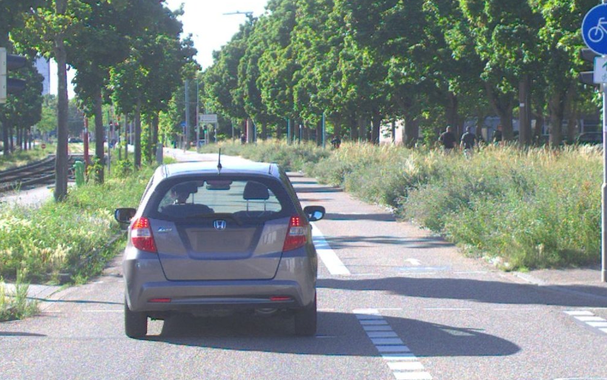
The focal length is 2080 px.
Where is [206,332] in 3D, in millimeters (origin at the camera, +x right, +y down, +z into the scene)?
(-858, 1256, 18534)

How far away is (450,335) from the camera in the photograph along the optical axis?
1804cm

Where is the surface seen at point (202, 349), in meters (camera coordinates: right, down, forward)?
(-0.82, 1.29, 16.85)

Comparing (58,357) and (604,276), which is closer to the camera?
(58,357)

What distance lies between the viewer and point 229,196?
1709 centimetres

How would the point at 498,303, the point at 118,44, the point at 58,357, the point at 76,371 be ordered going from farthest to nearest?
1. the point at 118,44
2. the point at 498,303
3. the point at 58,357
4. the point at 76,371

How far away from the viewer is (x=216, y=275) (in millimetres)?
17031

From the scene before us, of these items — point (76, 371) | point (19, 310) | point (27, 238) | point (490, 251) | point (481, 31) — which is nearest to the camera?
point (76, 371)

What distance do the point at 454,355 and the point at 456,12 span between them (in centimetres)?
5942

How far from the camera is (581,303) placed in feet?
71.7

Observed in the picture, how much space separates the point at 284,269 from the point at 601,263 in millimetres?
9962

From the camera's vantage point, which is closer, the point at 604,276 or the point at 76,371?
the point at 76,371

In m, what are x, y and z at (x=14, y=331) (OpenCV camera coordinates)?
(-2.63, 1.28, 18.96)

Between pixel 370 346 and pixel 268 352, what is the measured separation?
97 centimetres

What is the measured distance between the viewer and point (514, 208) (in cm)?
2843

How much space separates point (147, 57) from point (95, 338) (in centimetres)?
4421

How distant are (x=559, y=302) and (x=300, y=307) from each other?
18.6ft

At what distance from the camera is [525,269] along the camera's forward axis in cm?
2625

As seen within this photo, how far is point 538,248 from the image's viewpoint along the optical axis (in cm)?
2659

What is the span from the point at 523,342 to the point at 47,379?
4.54 m

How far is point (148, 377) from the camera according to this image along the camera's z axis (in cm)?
1471

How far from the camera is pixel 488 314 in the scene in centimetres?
2039

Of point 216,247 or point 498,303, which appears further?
point 498,303
